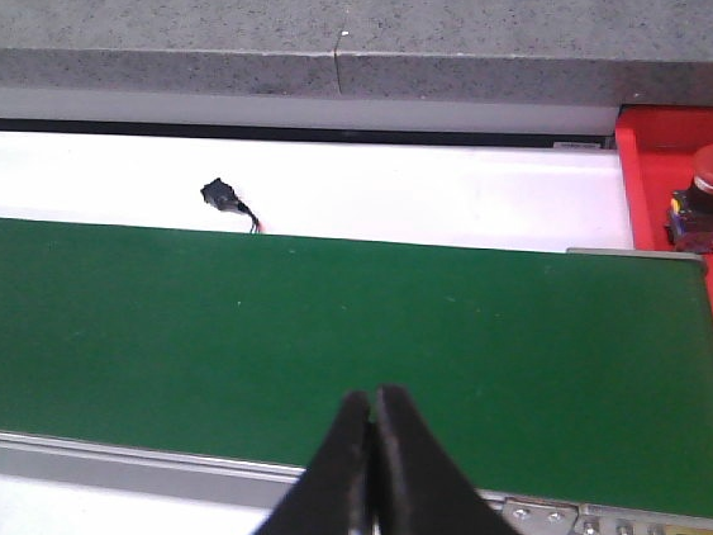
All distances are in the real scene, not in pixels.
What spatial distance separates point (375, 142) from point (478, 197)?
4.49 inches

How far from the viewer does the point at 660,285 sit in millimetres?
341

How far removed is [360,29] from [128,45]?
0.189 metres

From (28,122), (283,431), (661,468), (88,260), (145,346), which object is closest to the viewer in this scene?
(661,468)

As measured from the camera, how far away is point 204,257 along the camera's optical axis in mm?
393

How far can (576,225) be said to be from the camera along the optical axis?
1.532ft

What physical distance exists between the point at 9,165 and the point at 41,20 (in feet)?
0.428

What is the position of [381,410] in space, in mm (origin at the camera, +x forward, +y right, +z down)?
(102, 4, 24)

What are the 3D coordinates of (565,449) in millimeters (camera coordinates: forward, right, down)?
(292, 99, 86)

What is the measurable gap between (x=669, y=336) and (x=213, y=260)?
0.871 feet

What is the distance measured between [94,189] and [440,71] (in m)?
0.310

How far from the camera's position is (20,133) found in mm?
606

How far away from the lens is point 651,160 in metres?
0.494

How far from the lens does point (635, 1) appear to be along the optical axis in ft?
1.563

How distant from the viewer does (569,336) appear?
329mm

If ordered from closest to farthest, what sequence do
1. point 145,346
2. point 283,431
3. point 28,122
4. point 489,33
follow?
point 283,431, point 145,346, point 489,33, point 28,122

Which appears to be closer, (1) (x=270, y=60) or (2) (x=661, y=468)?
(2) (x=661, y=468)

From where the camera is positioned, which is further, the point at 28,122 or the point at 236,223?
the point at 28,122

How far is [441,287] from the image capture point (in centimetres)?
35.8

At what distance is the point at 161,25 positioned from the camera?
52.7cm

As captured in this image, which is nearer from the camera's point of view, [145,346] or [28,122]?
[145,346]

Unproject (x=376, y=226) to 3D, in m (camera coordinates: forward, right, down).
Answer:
(0.488, 0.016, -0.033)

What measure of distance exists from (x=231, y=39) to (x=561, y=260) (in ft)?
1.046
